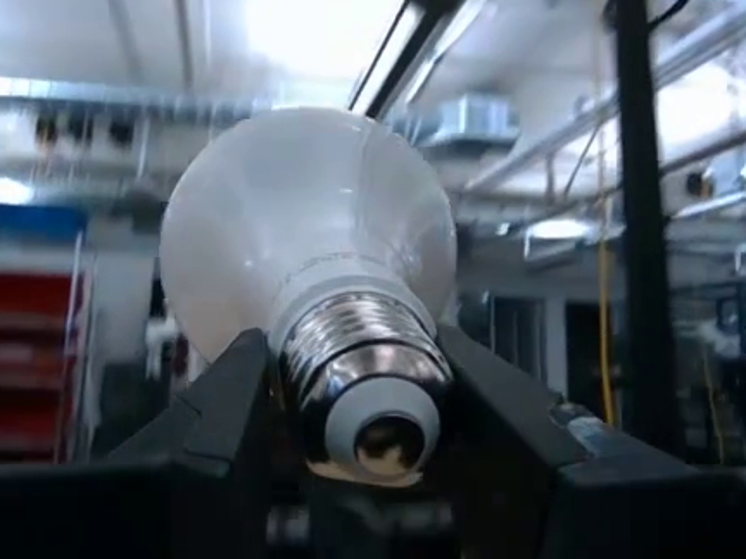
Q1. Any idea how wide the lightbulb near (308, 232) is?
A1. About 7.1 centimetres, judging by the image.

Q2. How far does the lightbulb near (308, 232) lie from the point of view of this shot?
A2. I'd say 11.9 centimetres.

